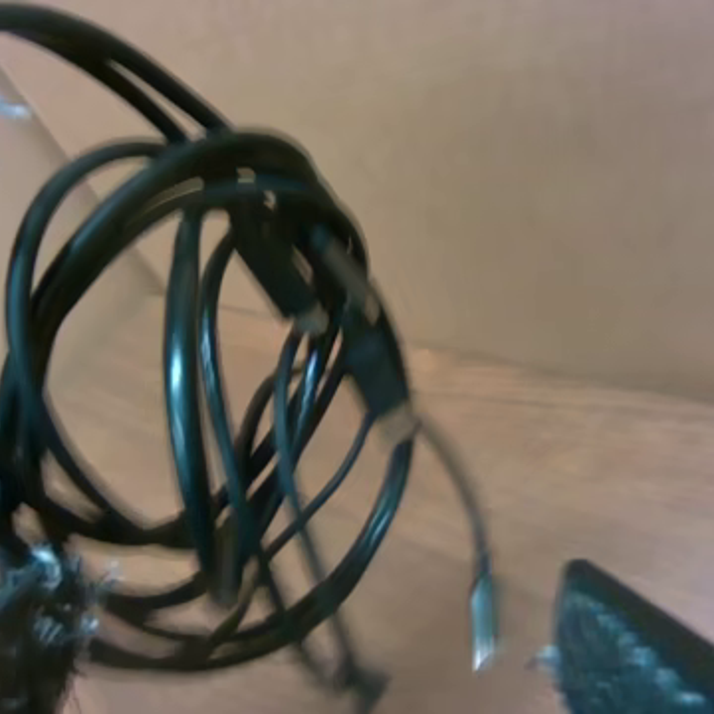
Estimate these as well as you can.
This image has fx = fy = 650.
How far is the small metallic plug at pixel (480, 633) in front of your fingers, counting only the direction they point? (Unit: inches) 8 inches
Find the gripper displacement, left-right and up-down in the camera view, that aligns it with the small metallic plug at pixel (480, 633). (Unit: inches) right 4 inches, down 9 inches
